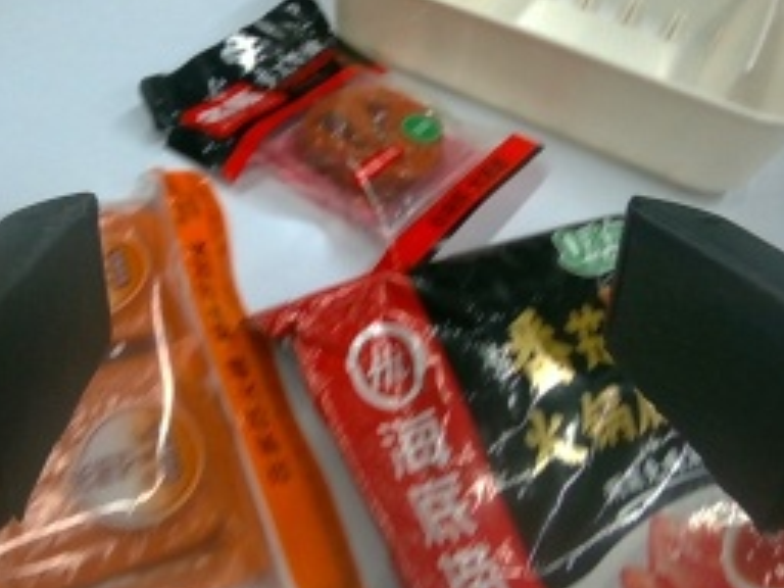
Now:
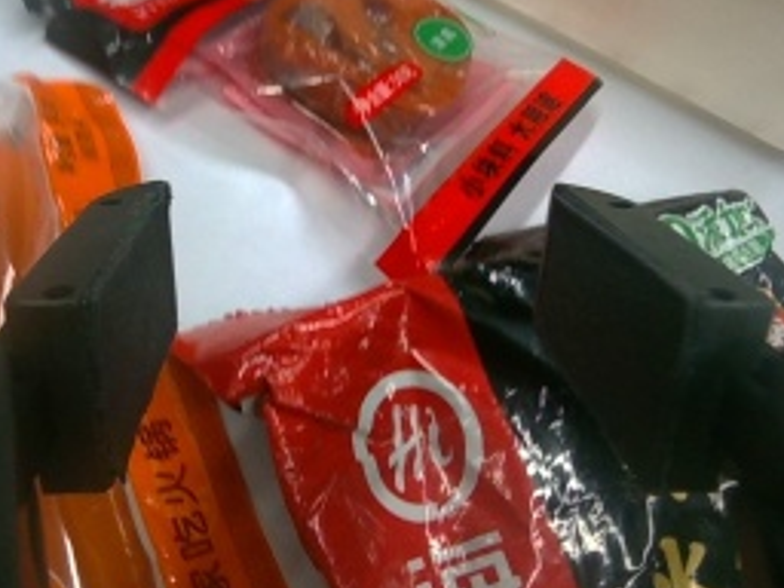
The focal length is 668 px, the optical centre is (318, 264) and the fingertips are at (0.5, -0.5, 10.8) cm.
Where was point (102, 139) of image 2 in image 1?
[202, 204]
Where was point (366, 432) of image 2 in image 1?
[354, 358]
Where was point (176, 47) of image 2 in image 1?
[247, 145]
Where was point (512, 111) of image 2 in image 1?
[471, 172]
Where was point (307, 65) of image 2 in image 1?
[329, 151]
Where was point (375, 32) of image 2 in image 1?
[373, 127]
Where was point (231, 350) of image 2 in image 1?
[273, 312]
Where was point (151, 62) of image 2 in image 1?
[232, 156]
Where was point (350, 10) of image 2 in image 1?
[358, 114]
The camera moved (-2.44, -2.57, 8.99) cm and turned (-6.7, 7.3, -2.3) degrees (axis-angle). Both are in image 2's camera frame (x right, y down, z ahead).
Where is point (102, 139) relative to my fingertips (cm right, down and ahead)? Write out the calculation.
Same point in image 1: (202, 204)
Lens distortion: small, but there's too little parallax to triangulate reliably
Depth by eye ≈ 16.2 cm
Right of the camera = (x - centre x) · depth / focal length = (102 - 318) · 16.2 / 668 = -5.2 cm
Down from the camera = (y - centre y) · depth / focal length = (139 - 264) · 16.2 / 668 = -3.0 cm
From the fingertips = (right, down, depth) - fingertips = (-5.2, -3.0, 16.2) - (0.5, -0.5, 10.8) = (-5.7, -2.5, 5.4) cm
Between the fingers? no
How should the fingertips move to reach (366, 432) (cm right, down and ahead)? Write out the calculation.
Same point in image 1: (354, 358)
Lens distortion: small
Corrected for the turn = (354, 358) rotated by (6.7, -7.3, 2.3) degrees = (267, 279)
Disparity in y = 279 - 432 = -153 px
Pixels from centre = 279 - 264 = 15 px
Depth = (focal length · move down - pixels from centre · move ahead) / disparity = (668 · (-2.57) - 15 · 8.99) / (-153) = (-1716.76 - 134.85) / (-153) = -1851.61 / (-153) = 12.1 cm
Right of the camera = (x - centre x) · depth / focal length = (366 - 318) · 12.1 / 668 = 0.9 cm
Down from the camera = (y - centre y) · depth / focal length = (432 - 264) · 12.1 / 668 = 3.0 cm
From the fingertips = (right, down, depth) - fingertips = (0.9, 3.0, 12.1) - (0.5, -0.5, 10.8) = (0.4, 3.5, 1.3) cm
Between the fingers? no
